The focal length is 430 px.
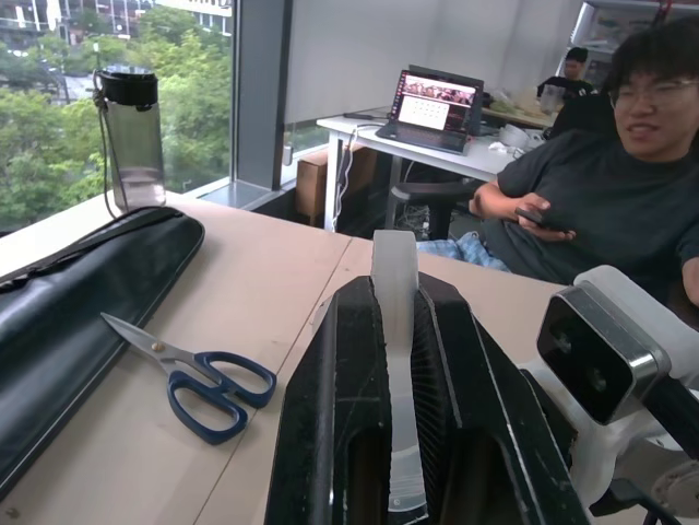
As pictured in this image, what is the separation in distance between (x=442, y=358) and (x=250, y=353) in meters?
0.359

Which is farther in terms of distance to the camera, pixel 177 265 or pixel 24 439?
pixel 177 265

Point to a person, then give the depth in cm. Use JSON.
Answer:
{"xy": [613, 197], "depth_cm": 89.5}

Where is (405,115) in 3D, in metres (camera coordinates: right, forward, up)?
(0.209, 1.600, 0.555)

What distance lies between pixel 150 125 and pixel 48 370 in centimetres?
35.3

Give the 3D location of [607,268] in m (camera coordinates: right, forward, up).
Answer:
(0.094, 0.157, -0.001)

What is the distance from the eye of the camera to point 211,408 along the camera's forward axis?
34.3cm

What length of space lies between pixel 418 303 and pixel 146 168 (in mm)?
585

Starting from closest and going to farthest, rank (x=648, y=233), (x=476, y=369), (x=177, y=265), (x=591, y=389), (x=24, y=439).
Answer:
(x=476, y=369) → (x=591, y=389) → (x=24, y=439) → (x=177, y=265) → (x=648, y=233)

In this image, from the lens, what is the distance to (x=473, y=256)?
100.2 cm

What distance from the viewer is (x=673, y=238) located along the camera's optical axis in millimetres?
856

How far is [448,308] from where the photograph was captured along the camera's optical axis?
3.08 inches

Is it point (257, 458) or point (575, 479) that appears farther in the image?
point (257, 458)

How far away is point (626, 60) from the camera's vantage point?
83.2 centimetres

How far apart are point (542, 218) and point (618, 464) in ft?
2.708

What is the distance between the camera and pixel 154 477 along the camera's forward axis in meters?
0.286

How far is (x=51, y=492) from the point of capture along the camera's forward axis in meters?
0.264

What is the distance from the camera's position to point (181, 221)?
21.50 inches
